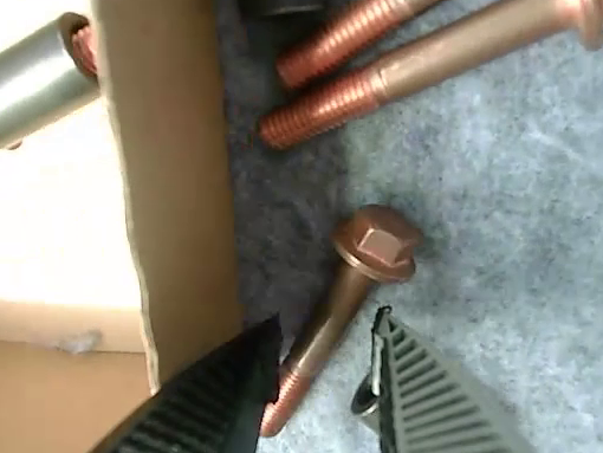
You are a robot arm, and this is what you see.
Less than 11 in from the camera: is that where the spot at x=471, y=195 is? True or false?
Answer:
true
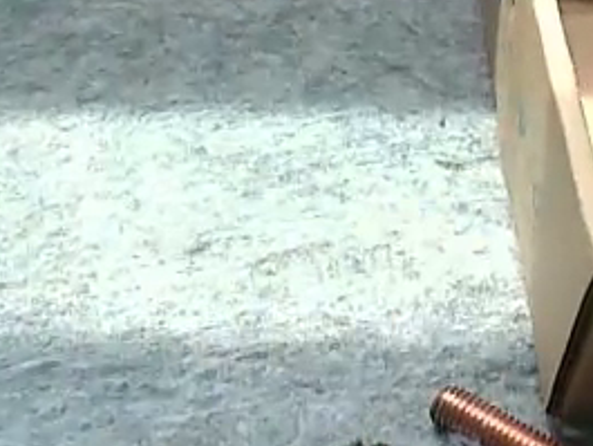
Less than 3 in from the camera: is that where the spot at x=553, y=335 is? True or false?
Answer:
false
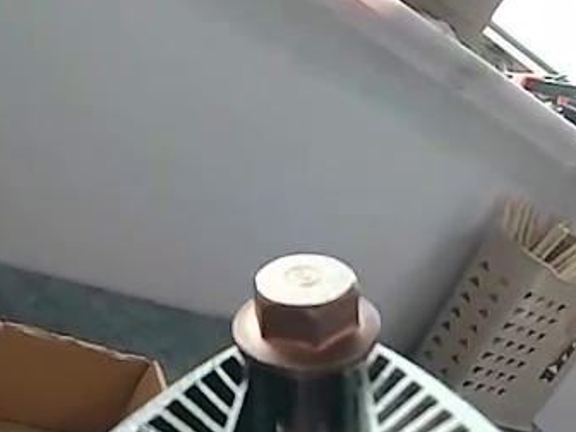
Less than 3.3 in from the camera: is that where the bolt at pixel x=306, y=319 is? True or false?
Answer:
false
